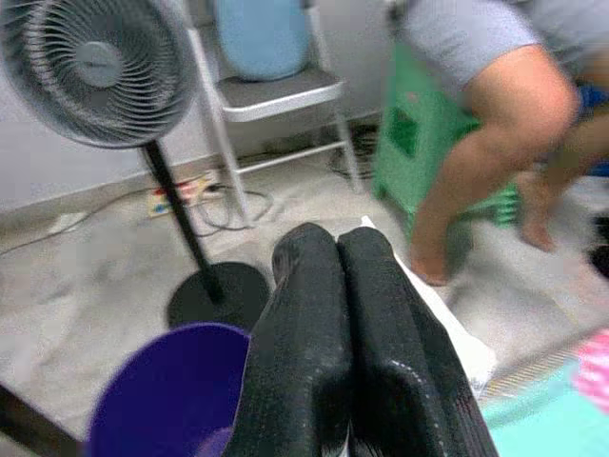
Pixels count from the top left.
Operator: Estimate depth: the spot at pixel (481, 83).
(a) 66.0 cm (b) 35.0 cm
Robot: a
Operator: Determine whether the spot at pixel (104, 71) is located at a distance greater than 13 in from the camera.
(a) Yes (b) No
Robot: a
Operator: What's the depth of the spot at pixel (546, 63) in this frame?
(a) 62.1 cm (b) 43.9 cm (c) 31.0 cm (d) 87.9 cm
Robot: a
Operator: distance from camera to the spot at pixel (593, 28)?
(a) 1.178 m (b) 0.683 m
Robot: b
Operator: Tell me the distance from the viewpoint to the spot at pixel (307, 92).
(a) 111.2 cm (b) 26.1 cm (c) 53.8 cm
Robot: a
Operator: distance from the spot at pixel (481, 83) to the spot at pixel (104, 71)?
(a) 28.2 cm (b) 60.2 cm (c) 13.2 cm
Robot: b
